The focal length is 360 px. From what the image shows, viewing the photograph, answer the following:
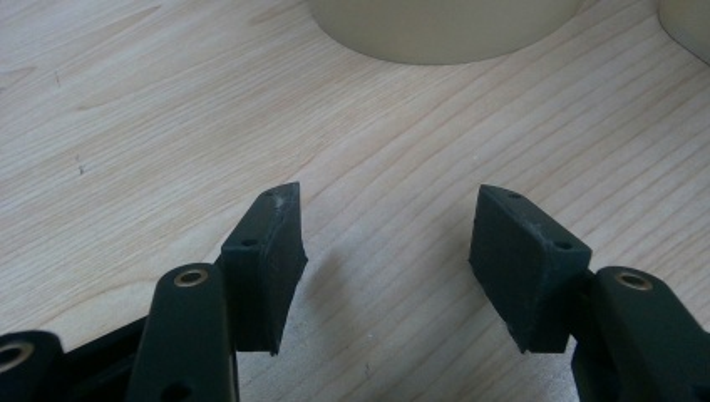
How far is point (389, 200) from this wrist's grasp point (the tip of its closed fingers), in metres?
0.01

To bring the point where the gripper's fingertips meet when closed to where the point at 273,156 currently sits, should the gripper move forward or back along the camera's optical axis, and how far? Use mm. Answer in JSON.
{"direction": "forward", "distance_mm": 26}

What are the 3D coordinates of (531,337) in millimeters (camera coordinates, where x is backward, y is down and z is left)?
(-74, 28, -36)

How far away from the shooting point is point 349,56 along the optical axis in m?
0.16

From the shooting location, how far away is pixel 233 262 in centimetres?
7.0

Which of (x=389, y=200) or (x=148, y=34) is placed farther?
(x=148, y=34)

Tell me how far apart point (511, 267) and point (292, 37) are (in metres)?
0.14

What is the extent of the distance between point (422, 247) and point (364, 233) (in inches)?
0.76

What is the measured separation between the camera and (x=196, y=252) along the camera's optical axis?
0.412ft

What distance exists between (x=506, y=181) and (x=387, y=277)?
5.1 centimetres

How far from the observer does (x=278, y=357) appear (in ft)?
0.35

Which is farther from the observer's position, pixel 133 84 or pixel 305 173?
pixel 133 84

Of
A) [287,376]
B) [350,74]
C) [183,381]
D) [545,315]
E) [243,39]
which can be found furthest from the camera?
[243,39]

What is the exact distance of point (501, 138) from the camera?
129 millimetres

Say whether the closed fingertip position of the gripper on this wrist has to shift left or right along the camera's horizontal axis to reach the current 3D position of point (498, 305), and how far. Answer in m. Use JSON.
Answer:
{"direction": "right", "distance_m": 0.025}

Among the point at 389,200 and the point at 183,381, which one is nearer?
the point at 183,381

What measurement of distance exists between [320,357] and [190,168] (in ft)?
0.29

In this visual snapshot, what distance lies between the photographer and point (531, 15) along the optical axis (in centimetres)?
13.6

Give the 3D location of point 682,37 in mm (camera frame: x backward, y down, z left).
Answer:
(-135, -61, -122)

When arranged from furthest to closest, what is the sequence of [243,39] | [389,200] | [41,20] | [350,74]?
[41,20] → [243,39] → [350,74] → [389,200]

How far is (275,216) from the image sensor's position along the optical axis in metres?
0.08

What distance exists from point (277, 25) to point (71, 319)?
149 millimetres

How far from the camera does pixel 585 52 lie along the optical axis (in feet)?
0.46

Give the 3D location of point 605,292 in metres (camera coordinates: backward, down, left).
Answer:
(-0.062, 0.016, -0.043)

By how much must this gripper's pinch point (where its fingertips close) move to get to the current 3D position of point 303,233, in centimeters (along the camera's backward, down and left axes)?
(-0.9, 0.3, 2.7)

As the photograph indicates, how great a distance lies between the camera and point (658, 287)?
0.06 m

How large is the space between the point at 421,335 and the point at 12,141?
20.0 centimetres
